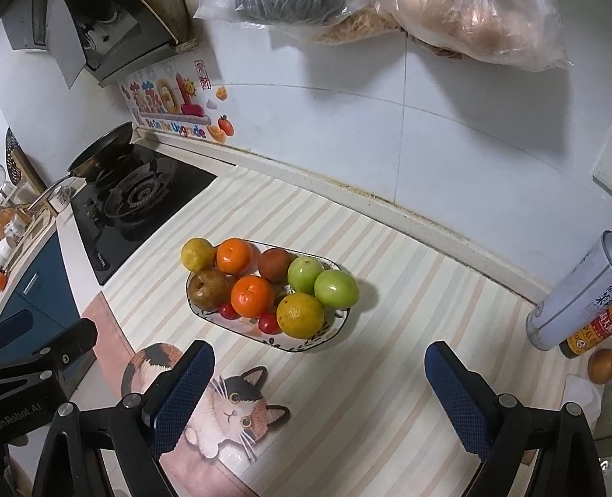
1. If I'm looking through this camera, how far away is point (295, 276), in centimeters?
It's roughly 37.2 centimeters from the lens.
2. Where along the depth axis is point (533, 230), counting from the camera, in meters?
Estimated at 0.281 meters.
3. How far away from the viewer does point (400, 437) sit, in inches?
Somewhere near 10.4 inches.
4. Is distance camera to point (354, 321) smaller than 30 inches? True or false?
True
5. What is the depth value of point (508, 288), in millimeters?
Point (508, 288) sits about 365 millimeters away.
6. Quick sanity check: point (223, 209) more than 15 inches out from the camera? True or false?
True
